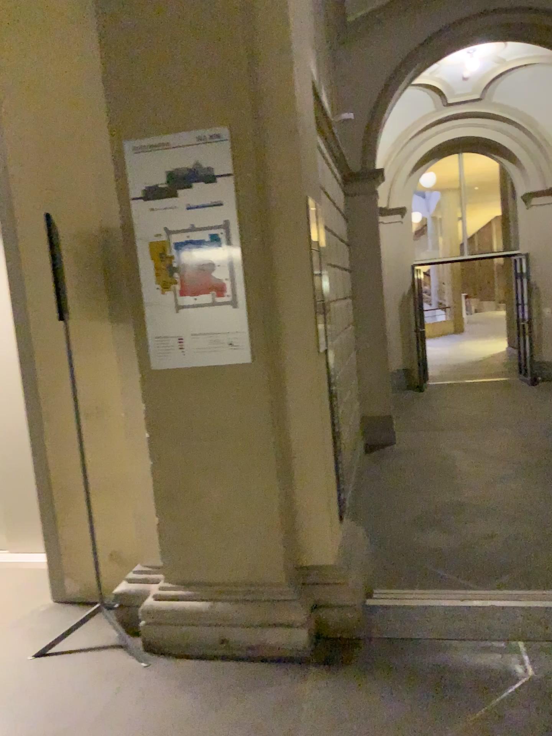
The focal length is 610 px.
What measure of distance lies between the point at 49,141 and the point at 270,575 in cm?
218

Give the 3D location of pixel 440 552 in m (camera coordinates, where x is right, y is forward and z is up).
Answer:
(1.12, 4.13, -1.30)

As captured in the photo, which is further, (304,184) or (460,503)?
(460,503)

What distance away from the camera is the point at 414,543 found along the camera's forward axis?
4.32 metres

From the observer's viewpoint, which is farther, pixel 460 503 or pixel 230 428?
pixel 460 503

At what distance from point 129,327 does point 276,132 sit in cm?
110

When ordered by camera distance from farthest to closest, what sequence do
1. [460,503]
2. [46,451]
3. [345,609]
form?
[460,503] → [46,451] → [345,609]

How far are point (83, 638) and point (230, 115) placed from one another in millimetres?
2283

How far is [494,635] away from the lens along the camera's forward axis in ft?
8.03

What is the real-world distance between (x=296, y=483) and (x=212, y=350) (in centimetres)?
65

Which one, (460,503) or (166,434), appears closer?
(166,434)

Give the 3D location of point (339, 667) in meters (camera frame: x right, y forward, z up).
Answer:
(0.25, 2.34, -1.18)

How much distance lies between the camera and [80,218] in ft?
9.00

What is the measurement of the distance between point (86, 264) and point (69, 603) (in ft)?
5.53

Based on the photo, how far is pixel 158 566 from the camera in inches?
107

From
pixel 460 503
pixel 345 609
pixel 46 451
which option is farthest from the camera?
pixel 460 503

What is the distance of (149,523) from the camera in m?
2.80

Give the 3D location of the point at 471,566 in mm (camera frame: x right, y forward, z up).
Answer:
(1244, 3859, -1305)

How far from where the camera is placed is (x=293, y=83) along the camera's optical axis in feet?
8.11

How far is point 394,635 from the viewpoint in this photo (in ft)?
8.24

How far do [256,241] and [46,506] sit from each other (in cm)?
172

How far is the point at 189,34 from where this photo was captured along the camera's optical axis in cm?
233

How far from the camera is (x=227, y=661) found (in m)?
2.44
